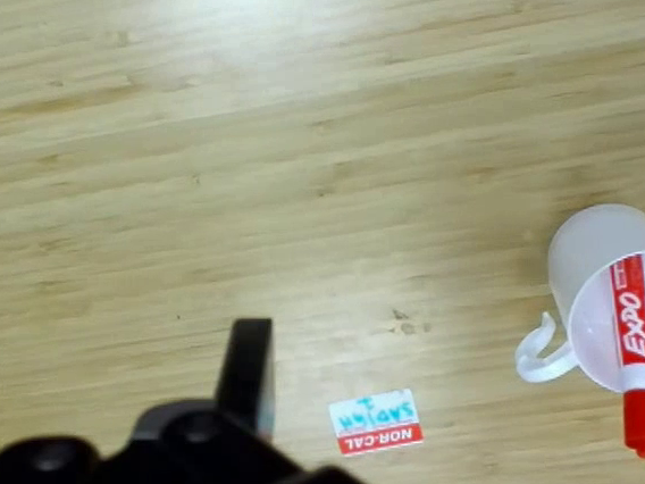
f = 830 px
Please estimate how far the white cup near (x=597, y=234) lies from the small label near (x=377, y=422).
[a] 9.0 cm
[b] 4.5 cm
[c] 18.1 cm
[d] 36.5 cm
c
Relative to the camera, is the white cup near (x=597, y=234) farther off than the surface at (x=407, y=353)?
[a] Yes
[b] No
b
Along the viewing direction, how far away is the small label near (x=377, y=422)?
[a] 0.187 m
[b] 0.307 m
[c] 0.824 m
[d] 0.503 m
d
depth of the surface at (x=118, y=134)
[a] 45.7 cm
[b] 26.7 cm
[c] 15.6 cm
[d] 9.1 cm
a
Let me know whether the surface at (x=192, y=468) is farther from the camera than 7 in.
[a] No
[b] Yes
a
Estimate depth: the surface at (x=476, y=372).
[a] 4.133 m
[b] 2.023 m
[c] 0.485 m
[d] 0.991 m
c
